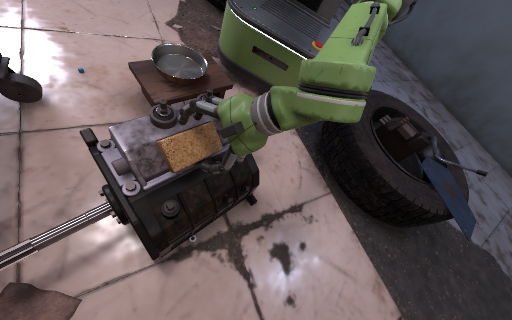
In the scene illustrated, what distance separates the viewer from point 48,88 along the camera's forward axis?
1.824 ft

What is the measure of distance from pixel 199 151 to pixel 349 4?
96.56 inches

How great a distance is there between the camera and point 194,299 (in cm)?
44.0

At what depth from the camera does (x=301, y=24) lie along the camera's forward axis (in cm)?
74.4

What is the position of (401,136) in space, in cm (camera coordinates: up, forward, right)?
(8.4, 71.8, 52.1)

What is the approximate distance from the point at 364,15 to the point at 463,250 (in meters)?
1.052

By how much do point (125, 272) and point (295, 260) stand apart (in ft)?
1.347

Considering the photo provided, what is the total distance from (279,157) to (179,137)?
1.395 feet

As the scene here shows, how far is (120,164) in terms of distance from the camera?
13.25 inches

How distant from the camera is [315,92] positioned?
210mm

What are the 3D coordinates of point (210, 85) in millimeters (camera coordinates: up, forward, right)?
(231, 621, -141)

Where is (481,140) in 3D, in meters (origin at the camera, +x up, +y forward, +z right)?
(0.137, 1.412, 1.588)

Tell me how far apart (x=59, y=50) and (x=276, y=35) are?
0.681 m

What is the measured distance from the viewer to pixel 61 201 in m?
0.443

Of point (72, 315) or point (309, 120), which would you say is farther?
point (72, 315)

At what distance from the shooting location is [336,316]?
52.4 cm

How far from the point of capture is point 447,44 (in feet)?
4.797

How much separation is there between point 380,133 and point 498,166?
51.51 inches

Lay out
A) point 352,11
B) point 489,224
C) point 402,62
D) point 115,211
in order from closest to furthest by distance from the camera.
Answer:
point 352,11, point 115,211, point 489,224, point 402,62

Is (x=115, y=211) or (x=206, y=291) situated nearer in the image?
(x=115, y=211)

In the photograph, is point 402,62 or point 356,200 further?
point 402,62

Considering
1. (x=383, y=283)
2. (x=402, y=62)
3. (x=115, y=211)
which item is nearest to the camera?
(x=115, y=211)

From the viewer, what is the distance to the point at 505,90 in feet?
4.198
